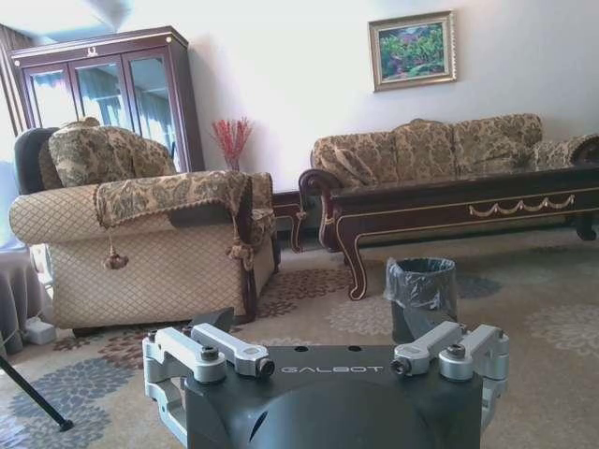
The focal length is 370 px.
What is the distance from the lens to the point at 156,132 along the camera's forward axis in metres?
3.450

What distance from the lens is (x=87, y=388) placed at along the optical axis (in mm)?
1204

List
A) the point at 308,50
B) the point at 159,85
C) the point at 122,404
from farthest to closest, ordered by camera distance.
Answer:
1. the point at 308,50
2. the point at 159,85
3. the point at 122,404

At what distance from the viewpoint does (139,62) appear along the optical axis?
3.343 metres

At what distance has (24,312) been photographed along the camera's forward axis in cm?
166.0

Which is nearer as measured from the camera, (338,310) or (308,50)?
(338,310)

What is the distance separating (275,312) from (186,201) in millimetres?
679

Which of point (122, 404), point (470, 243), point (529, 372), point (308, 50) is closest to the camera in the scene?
point (529, 372)

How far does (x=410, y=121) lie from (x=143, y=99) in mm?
2553

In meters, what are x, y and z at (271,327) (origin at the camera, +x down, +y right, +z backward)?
(0.415, -0.123, -1.556)

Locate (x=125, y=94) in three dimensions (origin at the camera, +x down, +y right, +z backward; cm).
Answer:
(-124.6, -160.8, -336.5)

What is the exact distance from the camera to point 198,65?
12.115 feet

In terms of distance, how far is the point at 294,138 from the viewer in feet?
12.248

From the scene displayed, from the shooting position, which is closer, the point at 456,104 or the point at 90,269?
the point at 90,269

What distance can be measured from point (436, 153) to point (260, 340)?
2.613 m

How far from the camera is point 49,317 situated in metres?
1.740

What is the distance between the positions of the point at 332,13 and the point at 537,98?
6.999 feet

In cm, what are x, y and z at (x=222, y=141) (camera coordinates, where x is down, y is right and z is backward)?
(-85.1, -76.4, -357.2)

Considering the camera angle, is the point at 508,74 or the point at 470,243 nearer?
the point at 470,243

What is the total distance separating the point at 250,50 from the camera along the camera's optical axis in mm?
3642

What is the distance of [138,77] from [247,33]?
1129 millimetres

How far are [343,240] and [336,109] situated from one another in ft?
7.560

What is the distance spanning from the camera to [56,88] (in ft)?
11.246
